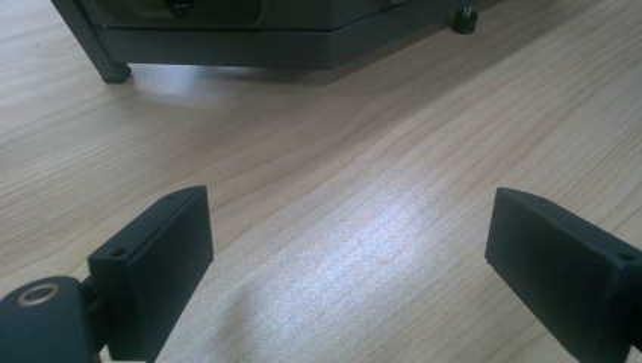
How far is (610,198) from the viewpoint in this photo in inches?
3.77

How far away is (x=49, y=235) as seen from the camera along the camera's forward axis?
0.094 metres

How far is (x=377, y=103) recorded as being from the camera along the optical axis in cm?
12.7

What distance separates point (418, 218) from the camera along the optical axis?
3.68 inches

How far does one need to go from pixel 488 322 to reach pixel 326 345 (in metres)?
0.038

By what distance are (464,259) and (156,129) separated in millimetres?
111

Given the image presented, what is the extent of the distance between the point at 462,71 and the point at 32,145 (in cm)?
16.8

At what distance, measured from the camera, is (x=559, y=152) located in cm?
10.8

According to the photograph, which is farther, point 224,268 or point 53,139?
point 53,139

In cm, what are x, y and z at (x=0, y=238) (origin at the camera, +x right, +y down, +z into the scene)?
(-9.1, 1.6, 9.3)

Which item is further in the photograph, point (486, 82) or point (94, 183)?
point (486, 82)

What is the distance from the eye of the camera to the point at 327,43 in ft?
0.355

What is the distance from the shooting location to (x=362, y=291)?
8.1 cm

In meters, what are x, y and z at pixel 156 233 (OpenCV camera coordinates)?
(-0.027, 0.009, 0.054)

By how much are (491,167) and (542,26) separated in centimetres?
10.8

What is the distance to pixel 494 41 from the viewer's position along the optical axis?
0.504 ft
